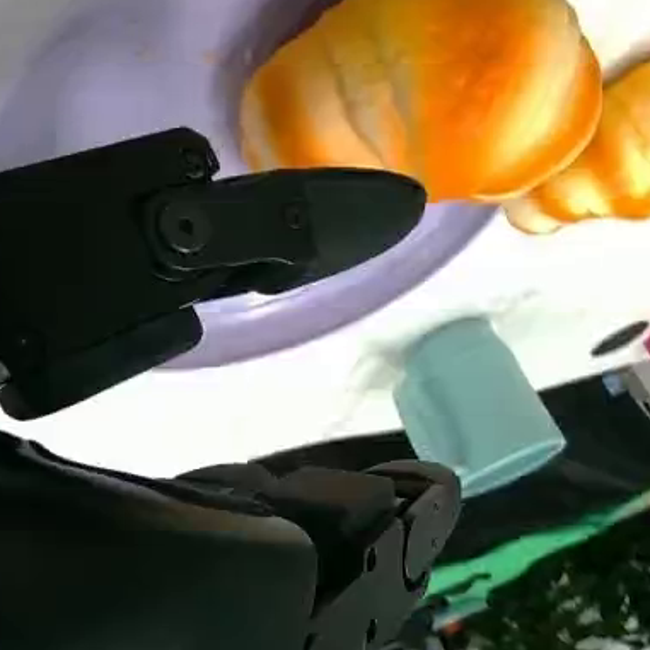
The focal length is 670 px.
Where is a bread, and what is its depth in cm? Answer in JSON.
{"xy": [452, 75], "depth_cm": 16.5}
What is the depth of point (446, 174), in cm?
18.2
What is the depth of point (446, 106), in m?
0.17
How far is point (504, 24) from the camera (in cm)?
16.1
